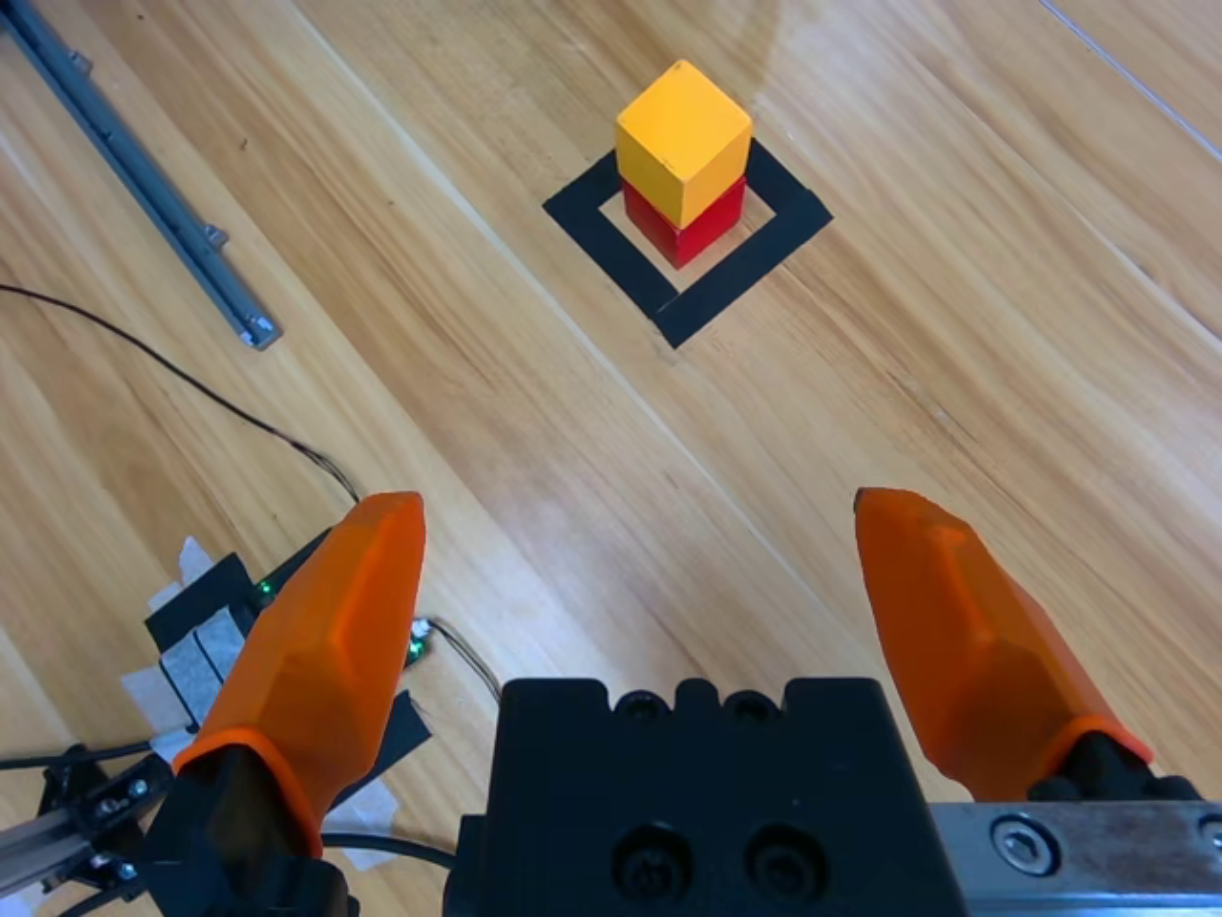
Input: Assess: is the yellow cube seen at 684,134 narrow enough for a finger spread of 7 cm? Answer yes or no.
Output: yes
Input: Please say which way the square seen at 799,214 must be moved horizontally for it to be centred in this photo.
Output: left
